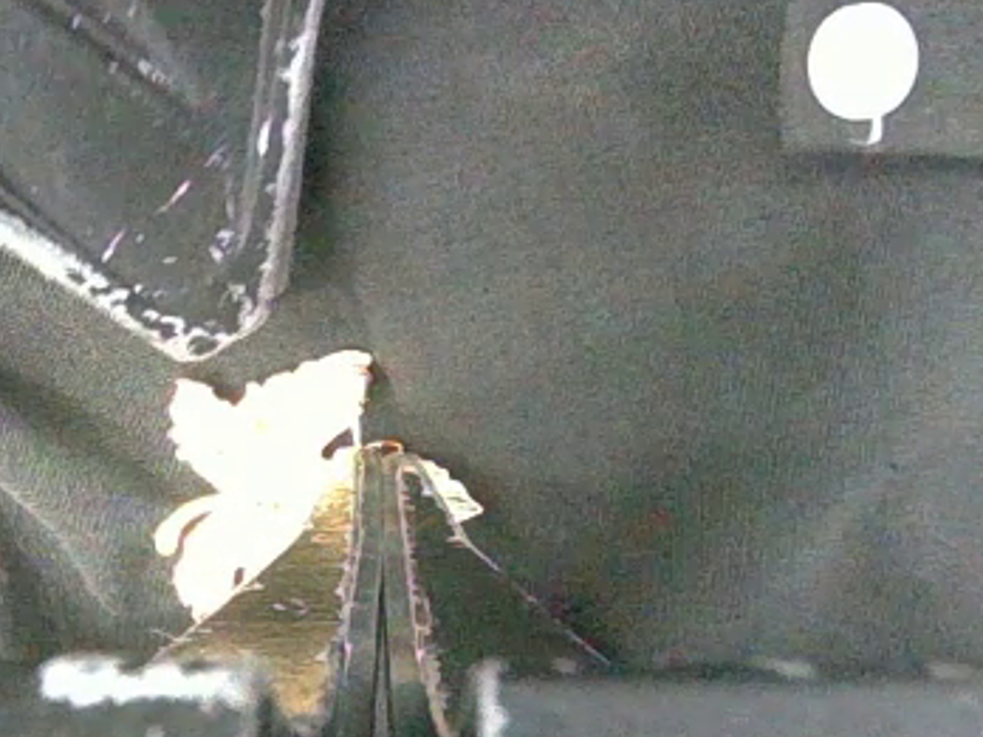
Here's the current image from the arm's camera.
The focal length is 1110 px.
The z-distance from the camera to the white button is 11 centimeters.
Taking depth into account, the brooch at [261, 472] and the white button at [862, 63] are 9 centimeters apart.
